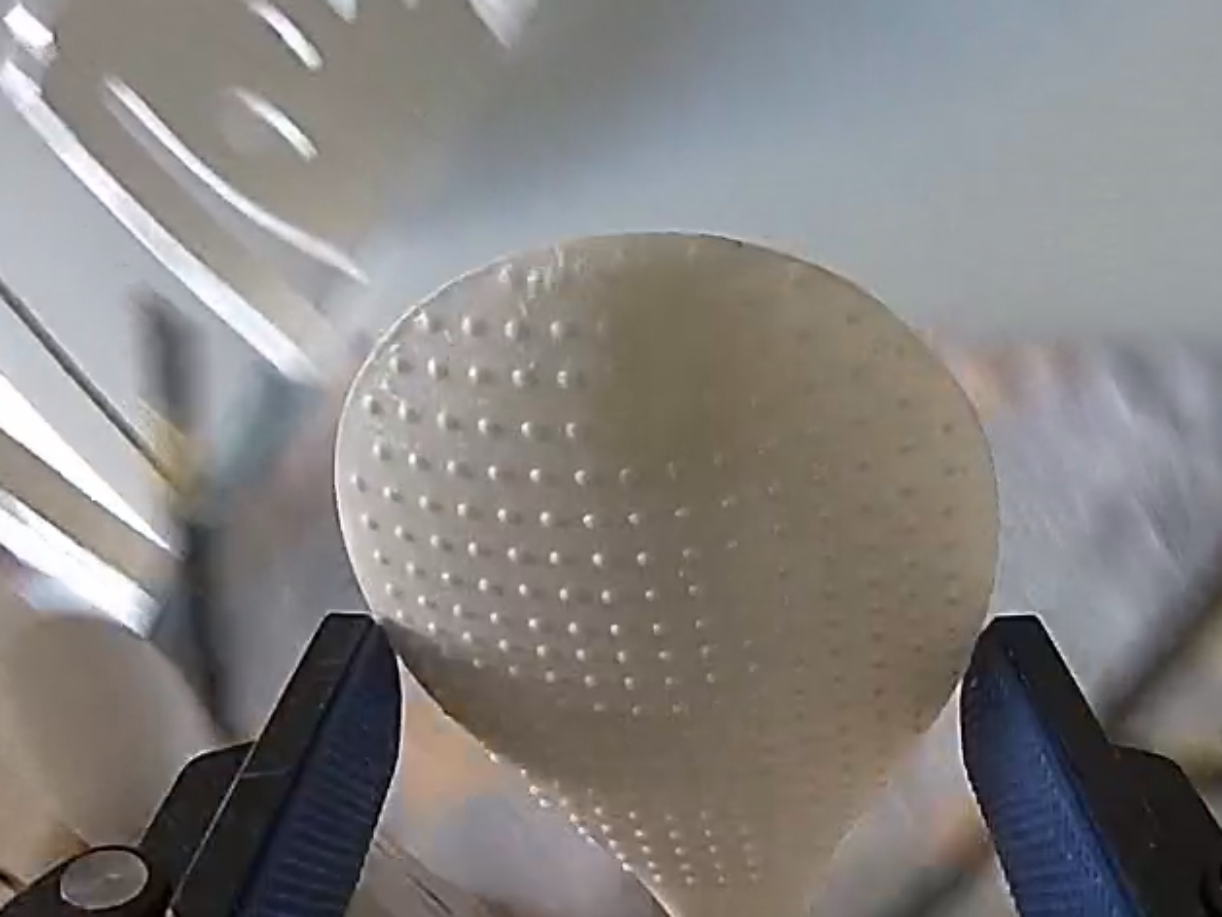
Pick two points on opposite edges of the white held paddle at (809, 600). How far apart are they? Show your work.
Actual size: about 5.8 cm
Edges: (532, 788), (995, 475)
Size in pixels = sqrt((995 - 532)^2 + (788 - 475)^2) = 559 px
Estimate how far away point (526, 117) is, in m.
0.63
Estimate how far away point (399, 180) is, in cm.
73.9
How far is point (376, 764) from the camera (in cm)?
11.0
